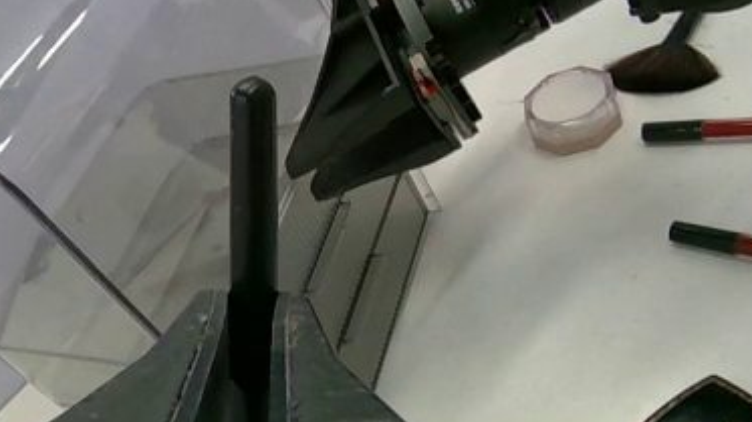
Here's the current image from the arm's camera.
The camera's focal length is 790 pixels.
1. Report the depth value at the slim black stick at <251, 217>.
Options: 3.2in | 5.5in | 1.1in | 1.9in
5.5in
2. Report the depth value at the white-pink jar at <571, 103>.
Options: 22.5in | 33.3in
22.5in
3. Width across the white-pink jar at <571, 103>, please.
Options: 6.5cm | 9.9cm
6.5cm
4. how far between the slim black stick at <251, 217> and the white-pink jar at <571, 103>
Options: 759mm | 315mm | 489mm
489mm
